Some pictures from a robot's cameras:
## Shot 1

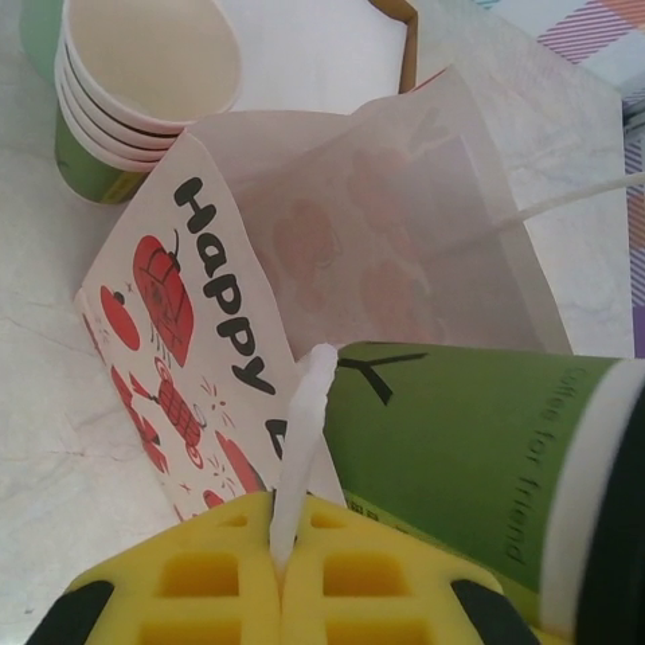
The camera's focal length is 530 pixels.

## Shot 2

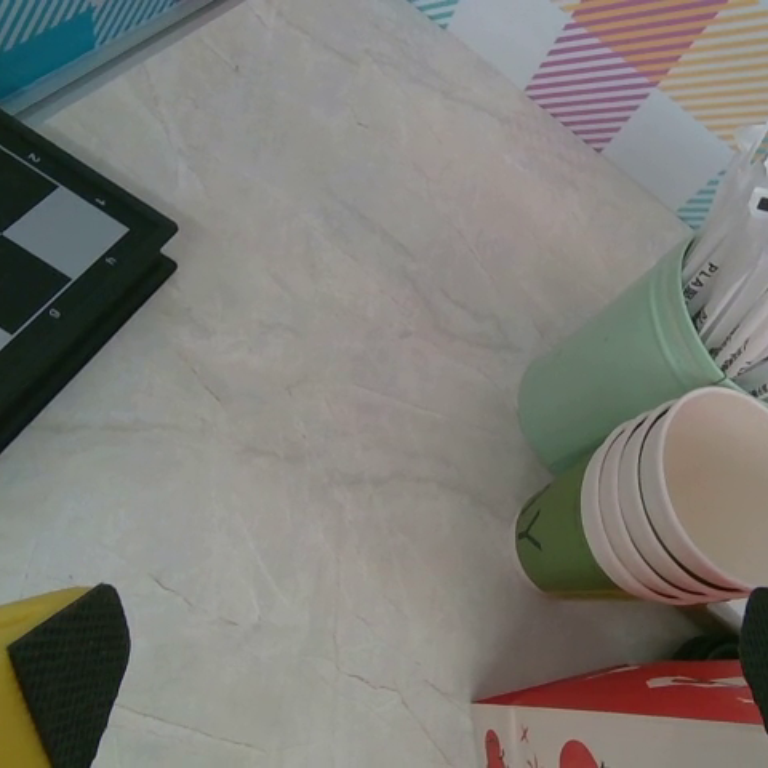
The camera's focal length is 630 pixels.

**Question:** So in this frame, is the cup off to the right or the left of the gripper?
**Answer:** right

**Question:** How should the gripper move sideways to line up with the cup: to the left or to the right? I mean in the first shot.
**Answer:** left

